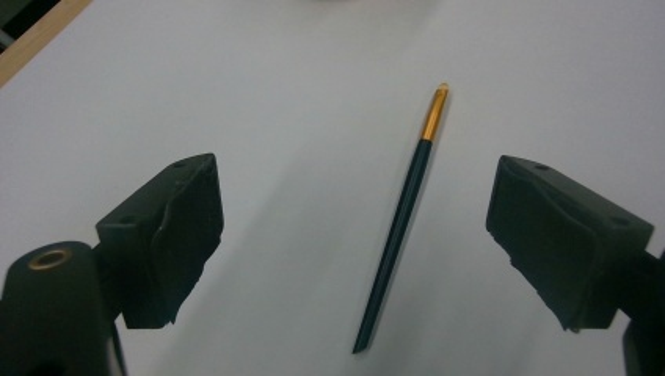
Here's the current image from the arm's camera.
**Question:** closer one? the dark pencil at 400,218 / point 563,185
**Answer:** Closer: point 563,185

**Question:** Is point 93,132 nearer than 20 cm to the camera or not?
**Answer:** No.

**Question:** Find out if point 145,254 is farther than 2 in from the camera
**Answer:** Yes.

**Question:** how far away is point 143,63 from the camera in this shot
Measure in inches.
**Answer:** About 10.8 in.

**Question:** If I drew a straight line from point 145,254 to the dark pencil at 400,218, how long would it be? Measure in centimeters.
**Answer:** roughly 12.4 cm

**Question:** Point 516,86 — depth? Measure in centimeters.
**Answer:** Roughly 19.1 cm from the viewpoint.

